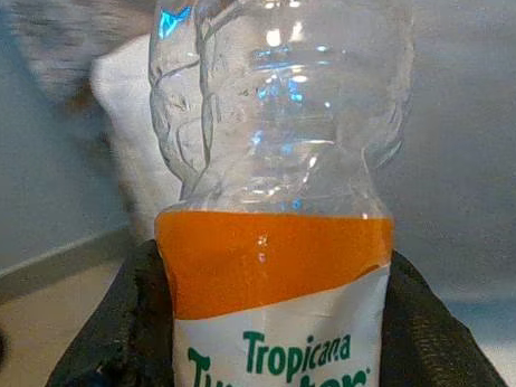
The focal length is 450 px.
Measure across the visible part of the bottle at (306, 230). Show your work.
Actual size ≈ 3.8 cm
Edge pixels: (155, 230), (392, 230)
Size in the image = 392 - 155 = 237 px
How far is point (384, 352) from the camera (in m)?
0.067
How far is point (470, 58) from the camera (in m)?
0.247
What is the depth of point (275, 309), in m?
0.062
